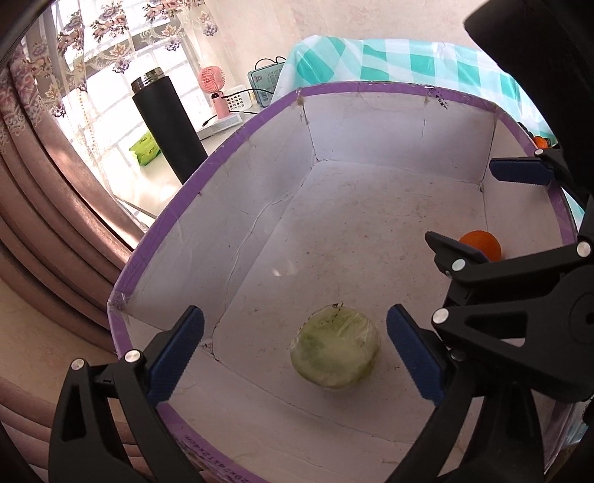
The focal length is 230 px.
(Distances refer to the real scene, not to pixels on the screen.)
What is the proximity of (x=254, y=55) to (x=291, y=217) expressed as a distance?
83.0cm

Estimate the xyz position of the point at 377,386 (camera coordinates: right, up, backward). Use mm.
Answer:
(62, -108, -142)

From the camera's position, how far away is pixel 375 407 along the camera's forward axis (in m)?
0.132

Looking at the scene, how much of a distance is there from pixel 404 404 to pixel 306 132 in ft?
1.038

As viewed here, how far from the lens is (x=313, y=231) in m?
0.251

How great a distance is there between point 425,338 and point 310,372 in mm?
79

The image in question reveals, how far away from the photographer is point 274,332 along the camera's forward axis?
194 mm

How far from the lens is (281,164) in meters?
0.258

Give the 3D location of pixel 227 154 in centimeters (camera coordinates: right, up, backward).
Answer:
(-6.4, 8.3, -19.3)

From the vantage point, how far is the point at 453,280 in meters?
0.083

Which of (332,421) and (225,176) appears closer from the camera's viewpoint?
(332,421)

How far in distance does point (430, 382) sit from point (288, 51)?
917 mm

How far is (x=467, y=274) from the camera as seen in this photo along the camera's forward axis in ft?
0.252

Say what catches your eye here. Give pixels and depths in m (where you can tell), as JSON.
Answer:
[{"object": "pink fan", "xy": [214, 89], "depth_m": 0.524}, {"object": "black flask", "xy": [167, 126], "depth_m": 0.272}, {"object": "curtain", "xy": [45, 167]}, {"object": "plastic-wrapped green cabbage", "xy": [335, 350], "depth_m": 0.129}, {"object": "orange", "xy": [482, 243]}]

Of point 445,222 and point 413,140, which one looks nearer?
point 445,222

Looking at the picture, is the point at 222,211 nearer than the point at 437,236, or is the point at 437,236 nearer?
the point at 437,236

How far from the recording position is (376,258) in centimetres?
20.9

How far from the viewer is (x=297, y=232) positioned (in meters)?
0.255
